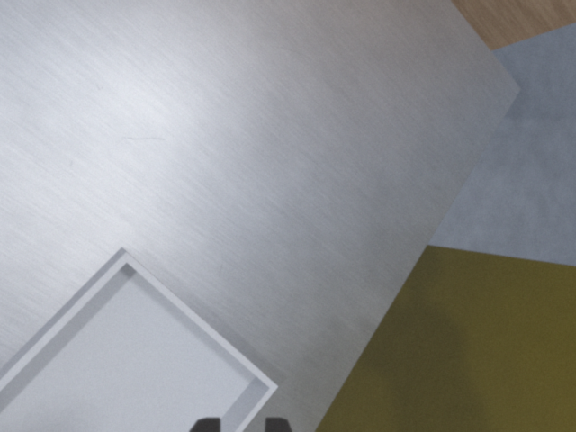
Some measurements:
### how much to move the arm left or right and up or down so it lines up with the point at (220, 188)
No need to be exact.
Left by 4 cm, then up by 3 cm.

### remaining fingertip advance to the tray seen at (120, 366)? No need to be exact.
19 cm.

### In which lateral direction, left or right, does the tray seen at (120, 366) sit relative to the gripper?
Left.

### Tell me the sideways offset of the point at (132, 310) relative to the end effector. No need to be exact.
Left by 9 cm.

